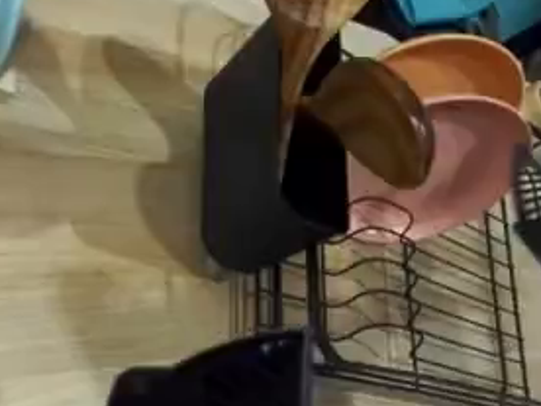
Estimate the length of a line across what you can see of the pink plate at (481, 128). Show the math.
Actual size ~ 17.2 cm
Opposite edges: (352, 232), (517, 112)
Size in pixels = sqrt((517 - 352)**2 + (232 - 112)**2) = 204 px
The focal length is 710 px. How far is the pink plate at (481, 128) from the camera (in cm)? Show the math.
Distance = focal length * actual size / size in pixels = 710 * 17.2 / 204 = 59.9 cm
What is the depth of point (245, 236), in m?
0.43
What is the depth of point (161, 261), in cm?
47.9
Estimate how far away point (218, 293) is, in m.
0.51
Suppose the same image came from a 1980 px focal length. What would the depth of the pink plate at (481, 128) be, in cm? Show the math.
Distance = focal length * actual size / size in pixels = 1980 * 17.2 / 204 = 166.9 cm
